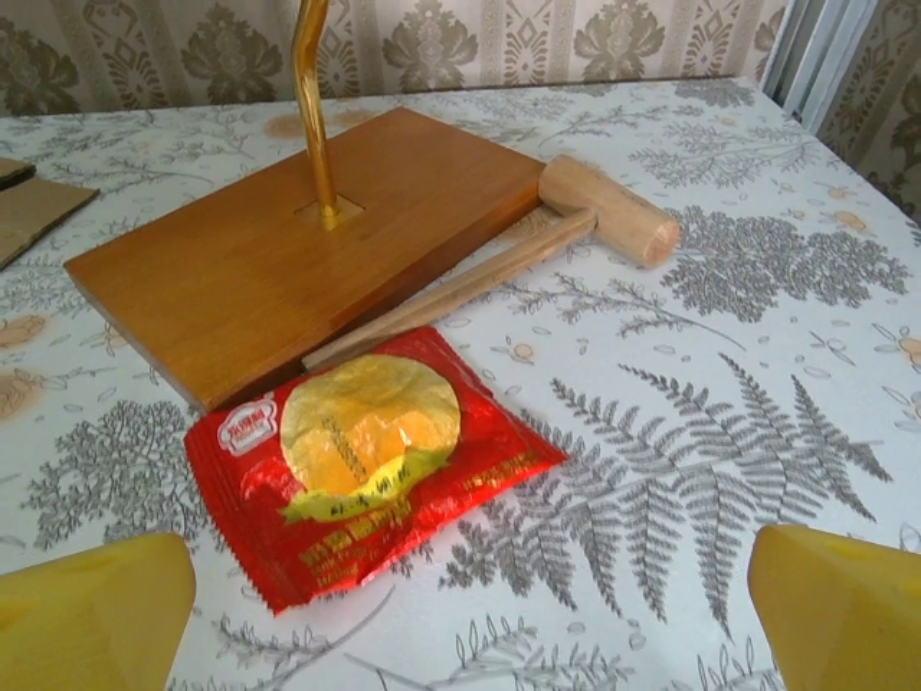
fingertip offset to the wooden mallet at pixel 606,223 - 68 mm to the right / 11 mm up / 198 mm forward.
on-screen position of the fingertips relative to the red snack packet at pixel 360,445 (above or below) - Below.
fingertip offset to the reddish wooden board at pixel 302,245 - 73 mm to the left / 5 mm up / 182 mm forward.
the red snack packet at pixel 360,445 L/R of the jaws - Left.
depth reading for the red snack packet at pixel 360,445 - 185 mm.
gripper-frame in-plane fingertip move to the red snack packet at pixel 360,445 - 35 mm to the left / 37 mm down.
